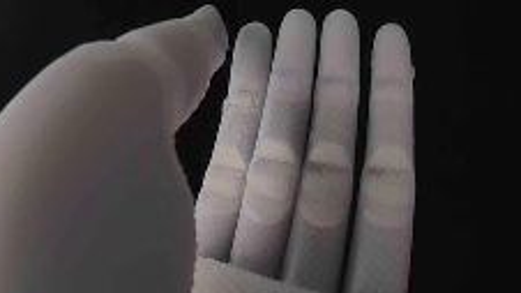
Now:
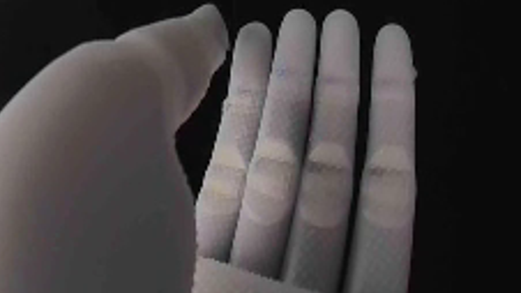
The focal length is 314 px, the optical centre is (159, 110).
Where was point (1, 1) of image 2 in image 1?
[4, 21]
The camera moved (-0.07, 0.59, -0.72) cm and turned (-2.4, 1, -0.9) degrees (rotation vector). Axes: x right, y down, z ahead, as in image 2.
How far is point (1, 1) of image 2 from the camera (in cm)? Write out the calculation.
Same point in image 1: (4, 21)
Lens distortion: too large to triangulate
Estimated depth ≈ 83.7 cm
